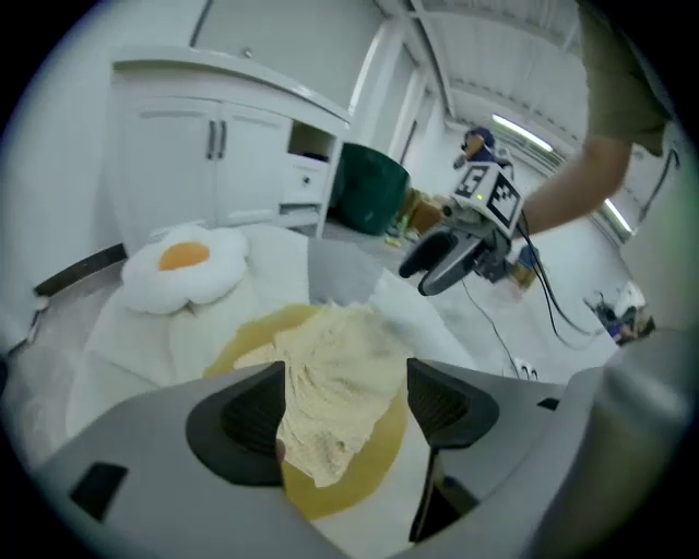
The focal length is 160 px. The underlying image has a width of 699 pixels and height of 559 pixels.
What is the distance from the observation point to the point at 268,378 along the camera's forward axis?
0.061 metres

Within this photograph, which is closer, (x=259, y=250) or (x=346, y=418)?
(x=346, y=418)

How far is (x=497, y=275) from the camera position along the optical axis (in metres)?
0.201

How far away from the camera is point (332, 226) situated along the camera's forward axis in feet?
4.730

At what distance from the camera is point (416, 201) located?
6.656 ft

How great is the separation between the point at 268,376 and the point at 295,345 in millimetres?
192

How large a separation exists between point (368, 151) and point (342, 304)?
1.102m

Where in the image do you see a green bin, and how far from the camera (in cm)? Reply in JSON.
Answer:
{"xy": [371, 185], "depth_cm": 118.7}

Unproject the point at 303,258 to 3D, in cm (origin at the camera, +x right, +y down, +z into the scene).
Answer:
(-14.5, -7.7, 50.5)

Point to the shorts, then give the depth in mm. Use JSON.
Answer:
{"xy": [338, 377], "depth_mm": 219}

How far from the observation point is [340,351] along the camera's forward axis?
246 millimetres

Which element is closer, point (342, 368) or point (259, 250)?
point (342, 368)

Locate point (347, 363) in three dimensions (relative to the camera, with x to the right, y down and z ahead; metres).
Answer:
(-0.002, 0.122, 0.235)

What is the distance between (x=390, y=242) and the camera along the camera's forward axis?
5.044 feet

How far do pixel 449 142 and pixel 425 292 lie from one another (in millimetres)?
4005

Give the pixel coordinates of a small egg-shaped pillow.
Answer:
(186, 269)

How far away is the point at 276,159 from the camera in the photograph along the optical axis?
551 mm

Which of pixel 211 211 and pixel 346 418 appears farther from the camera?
pixel 211 211

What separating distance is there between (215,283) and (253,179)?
18.59 inches

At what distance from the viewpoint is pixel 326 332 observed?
0.878 feet
